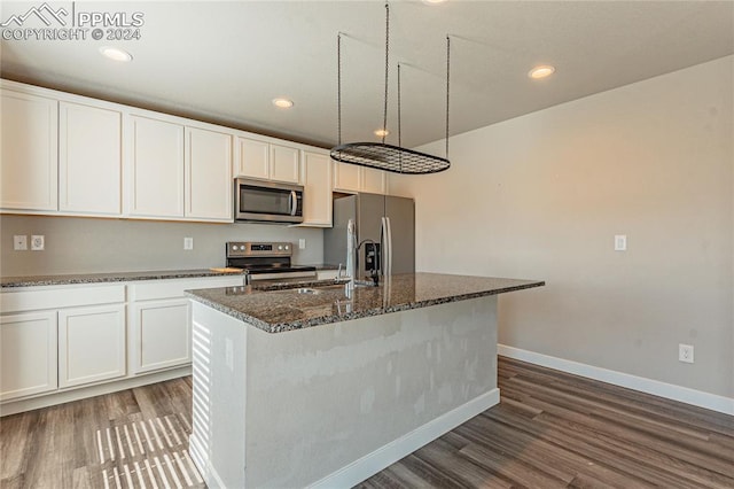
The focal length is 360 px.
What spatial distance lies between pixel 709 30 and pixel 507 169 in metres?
1.77

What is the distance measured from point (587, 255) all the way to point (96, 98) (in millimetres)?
4479

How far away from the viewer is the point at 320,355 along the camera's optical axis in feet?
5.39

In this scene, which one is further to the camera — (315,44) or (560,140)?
(560,140)

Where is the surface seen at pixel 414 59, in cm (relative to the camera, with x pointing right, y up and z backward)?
(33, 129, -248)

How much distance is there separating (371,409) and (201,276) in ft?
6.82

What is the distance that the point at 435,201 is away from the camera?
4.52 meters

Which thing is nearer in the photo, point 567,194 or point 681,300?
point 681,300

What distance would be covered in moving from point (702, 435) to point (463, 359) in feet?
4.86

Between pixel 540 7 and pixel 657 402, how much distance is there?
2841 mm

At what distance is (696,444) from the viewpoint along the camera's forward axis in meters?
2.09

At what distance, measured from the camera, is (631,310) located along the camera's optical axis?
114 inches

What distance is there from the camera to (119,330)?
109 inches

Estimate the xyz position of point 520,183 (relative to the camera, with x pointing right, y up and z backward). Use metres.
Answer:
(1.57, 0.63, -3.64)

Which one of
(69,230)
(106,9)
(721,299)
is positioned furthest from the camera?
(69,230)

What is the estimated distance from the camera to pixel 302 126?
12.7 feet

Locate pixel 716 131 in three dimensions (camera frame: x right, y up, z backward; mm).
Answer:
(2476, 801, -2523)

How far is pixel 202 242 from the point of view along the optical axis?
371 cm

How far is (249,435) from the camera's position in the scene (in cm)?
143

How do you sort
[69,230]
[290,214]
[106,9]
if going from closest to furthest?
[106,9] < [69,230] < [290,214]

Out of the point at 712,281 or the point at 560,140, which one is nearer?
the point at 712,281

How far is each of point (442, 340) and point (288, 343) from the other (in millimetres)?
1085

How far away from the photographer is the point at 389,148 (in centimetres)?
215
